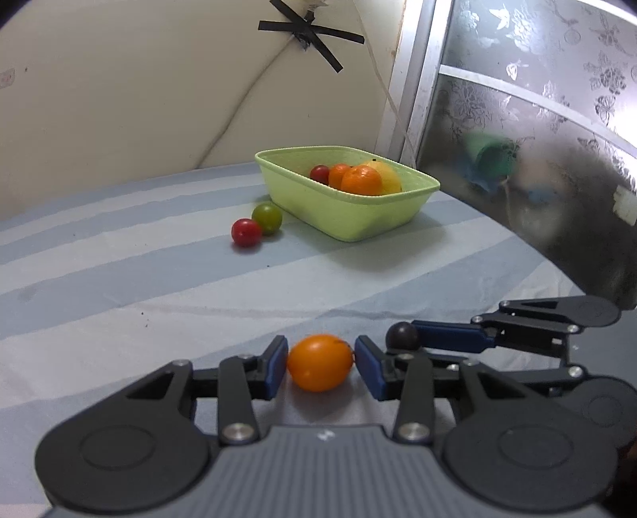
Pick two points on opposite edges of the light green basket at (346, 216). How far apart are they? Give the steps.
Physical size ≈ 18.0 cm
Edge pixels: (256, 161), (413, 217)
Apparent size = √((413 - 256)² + (217 - 161)²) = 167 px
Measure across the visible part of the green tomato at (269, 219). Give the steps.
Physical size ≈ 2.9 cm
Edge pixels: (258, 204), (277, 229)
Apparent size = √((277 - 258)² + (229 - 204)²) = 31 px
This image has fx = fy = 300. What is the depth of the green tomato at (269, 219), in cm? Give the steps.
Depth = focal length · physical size / apparent size = 300 · 2.9 / 31 = 28.1 cm
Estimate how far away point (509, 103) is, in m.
0.426
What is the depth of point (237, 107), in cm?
42.3
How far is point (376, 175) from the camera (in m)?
0.270
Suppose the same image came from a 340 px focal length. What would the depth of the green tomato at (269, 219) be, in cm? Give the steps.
Depth = focal length · physical size / apparent size = 340 · 2.9 / 31 = 31.8 cm
